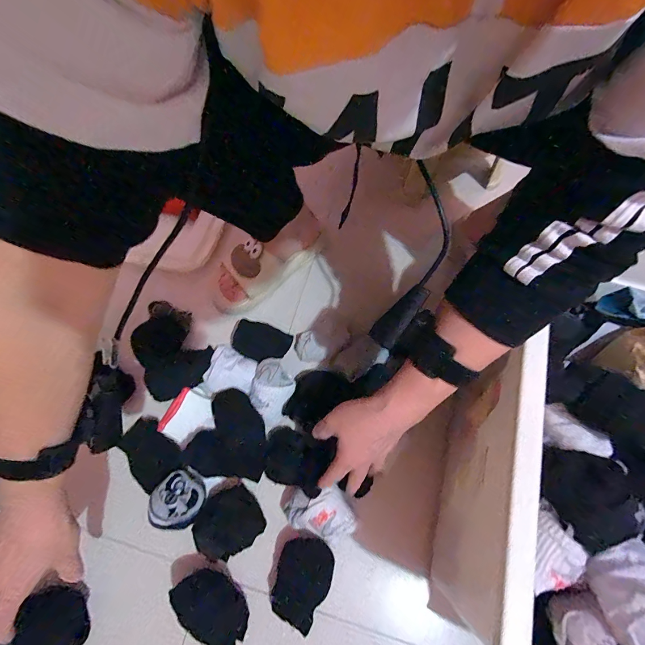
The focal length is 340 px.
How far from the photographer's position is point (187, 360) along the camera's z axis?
559mm

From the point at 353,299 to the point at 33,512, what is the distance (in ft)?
1.646

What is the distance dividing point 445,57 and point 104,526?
64.3 cm

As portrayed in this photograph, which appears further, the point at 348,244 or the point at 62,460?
the point at 348,244

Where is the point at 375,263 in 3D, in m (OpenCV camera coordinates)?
(0.100, -0.112, 0.653)

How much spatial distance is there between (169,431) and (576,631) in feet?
1.684

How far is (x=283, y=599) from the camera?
42.8 cm

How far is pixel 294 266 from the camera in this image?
0.637m

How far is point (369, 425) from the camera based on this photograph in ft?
1.104

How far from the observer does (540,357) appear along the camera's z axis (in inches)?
11.79

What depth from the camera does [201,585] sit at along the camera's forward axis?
1.372 ft

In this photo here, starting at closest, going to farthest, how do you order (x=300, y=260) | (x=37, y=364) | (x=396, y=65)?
(x=396, y=65) → (x=37, y=364) → (x=300, y=260)

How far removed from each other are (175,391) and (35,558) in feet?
0.832

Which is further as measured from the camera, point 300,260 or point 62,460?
point 300,260

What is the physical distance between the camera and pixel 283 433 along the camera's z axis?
49.2 centimetres

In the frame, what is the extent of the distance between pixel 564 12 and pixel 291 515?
19.90 inches

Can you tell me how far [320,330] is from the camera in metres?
0.595

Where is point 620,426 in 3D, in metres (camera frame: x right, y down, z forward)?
(0.316, 0.111, 0.368)

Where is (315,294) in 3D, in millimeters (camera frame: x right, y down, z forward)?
(-14, -52, 628)

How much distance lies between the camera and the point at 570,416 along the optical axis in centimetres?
38.2

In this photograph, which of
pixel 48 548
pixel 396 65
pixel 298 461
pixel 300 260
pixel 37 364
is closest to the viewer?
pixel 396 65

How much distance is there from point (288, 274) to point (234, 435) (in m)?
0.299

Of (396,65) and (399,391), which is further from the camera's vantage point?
(399,391)
